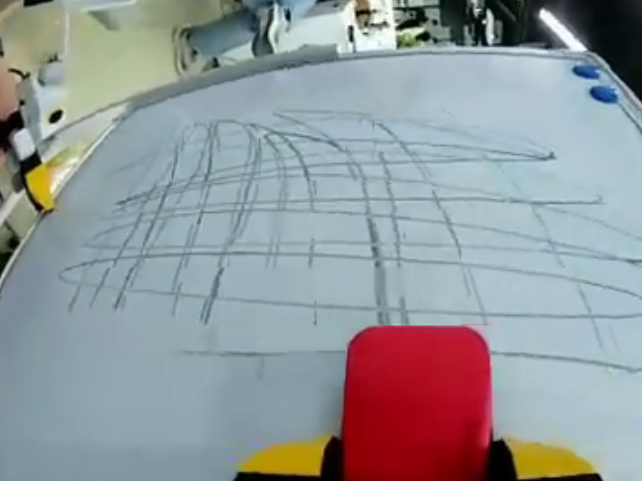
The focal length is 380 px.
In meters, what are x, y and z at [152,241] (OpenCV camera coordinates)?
(-0.114, -0.001, 0.240)

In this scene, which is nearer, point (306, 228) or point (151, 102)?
point (306, 228)

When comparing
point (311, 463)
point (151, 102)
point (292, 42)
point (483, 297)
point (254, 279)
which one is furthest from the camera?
point (292, 42)

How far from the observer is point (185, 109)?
0.403 metres

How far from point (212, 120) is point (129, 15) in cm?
139.3

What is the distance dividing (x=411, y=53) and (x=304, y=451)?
38.1 cm

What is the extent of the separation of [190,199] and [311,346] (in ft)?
0.507

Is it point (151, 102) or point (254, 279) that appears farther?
point (151, 102)

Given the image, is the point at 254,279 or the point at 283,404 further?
the point at 254,279

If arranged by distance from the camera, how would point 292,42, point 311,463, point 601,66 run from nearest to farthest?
point 311,463 < point 601,66 < point 292,42

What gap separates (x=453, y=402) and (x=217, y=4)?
7.412 ft

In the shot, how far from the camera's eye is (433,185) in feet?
0.679

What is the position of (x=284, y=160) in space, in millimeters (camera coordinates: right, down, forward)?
(-26, -56, 262)

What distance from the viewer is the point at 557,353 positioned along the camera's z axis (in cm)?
12.3

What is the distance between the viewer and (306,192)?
229mm

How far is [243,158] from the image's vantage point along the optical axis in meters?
0.280

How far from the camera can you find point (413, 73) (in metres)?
0.323

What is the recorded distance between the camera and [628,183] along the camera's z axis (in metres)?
0.171

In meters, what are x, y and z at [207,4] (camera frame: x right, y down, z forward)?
(-0.675, -1.243, 1.701)

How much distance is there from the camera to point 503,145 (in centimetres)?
21.9

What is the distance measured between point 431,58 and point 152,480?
15.79 inches

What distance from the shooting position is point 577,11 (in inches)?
95.78

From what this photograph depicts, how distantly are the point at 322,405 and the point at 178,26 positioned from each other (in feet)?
6.301
